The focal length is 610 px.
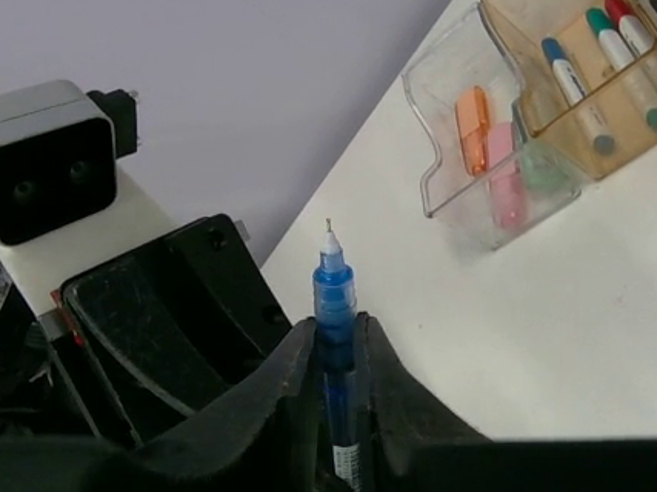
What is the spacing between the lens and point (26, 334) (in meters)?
0.25

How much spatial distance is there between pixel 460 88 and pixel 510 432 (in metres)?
0.27

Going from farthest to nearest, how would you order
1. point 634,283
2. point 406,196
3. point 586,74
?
point 406,196 → point 586,74 → point 634,283

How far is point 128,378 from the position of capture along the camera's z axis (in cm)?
18.6

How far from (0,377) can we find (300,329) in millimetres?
171

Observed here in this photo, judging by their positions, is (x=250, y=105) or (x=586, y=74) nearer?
(x=586, y=74)

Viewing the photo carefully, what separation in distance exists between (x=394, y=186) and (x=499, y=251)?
155 millimetres

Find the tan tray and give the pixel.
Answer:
(525, 34)

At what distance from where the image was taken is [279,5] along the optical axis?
58.0cm

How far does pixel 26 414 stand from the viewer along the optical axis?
269mm

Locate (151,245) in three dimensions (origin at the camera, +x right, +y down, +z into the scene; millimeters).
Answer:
(-59, 0, 206)

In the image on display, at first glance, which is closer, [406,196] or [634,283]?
[634,283]

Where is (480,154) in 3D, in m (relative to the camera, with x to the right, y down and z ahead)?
(0.111, -0.067, 0.438)

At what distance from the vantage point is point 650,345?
0.29 m

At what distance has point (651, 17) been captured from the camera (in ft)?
1.02

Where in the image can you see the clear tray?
[434,149]

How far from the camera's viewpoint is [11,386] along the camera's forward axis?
0.830 ft

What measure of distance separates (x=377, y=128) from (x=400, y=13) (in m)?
0.12

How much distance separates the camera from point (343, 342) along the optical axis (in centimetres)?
13.7
